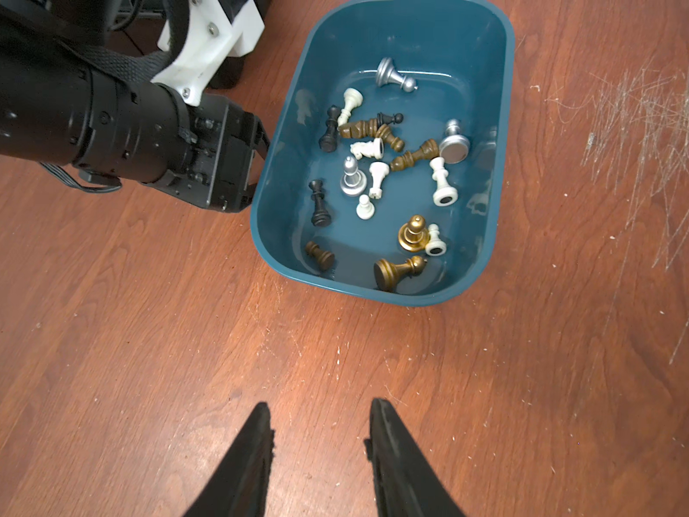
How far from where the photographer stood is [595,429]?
203mm

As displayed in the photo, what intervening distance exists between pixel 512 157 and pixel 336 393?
0.24 m

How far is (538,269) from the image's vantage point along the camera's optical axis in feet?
0.77

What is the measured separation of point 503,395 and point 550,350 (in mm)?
46

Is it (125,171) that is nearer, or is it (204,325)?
(125,171)

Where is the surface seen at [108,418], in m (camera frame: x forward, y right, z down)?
(0.247, -0.212, 0.133)

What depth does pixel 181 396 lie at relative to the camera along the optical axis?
0.24 m

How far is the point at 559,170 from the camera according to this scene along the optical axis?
0.840ft

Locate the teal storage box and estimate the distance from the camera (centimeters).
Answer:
(430, 98), 29.0 centimeters

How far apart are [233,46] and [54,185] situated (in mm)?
316

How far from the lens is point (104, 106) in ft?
0.46

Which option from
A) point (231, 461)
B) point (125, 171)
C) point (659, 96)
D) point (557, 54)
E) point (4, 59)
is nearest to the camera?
point (231, 461)

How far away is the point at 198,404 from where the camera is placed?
24.0 centimetres

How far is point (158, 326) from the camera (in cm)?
26.5

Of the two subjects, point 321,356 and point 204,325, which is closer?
point 321,356

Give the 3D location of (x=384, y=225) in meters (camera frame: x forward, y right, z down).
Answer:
(0.260, 0.034, -0.028)

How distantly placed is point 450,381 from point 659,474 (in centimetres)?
12.6

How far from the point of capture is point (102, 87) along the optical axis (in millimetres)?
137
